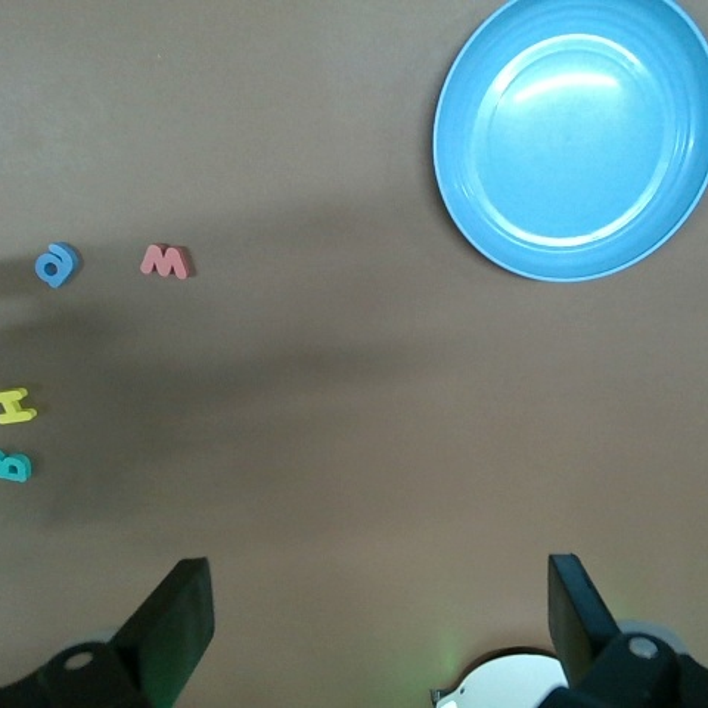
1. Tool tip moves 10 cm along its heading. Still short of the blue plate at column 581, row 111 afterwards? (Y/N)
Y
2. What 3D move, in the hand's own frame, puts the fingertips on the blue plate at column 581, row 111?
right by 0.127 m, up by 0.202 m, forward by 0.257 m
